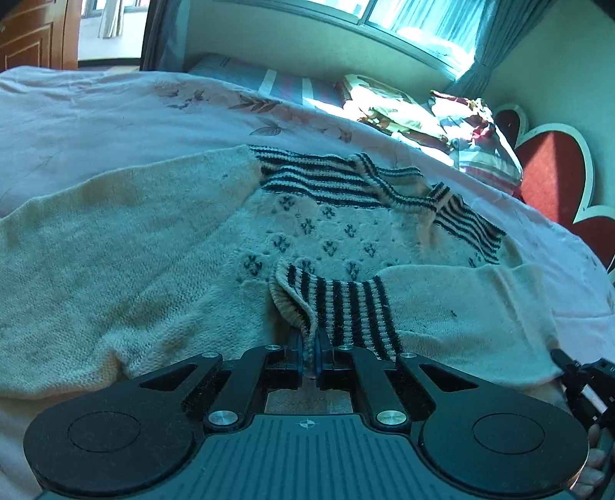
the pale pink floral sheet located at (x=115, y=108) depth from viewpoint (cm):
24.5
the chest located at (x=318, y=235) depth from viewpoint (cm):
21.4
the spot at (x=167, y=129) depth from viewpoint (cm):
24.8
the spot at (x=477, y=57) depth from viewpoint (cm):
124.8
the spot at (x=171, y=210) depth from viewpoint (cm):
18.1
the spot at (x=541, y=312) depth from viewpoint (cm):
25.2
